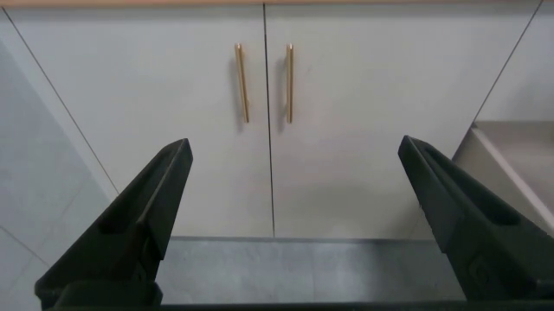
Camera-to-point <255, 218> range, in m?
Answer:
0.852
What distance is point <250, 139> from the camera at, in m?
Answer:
0.637
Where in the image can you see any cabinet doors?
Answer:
<273, 103>
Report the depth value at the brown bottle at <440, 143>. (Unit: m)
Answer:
Can't see any brown bottle
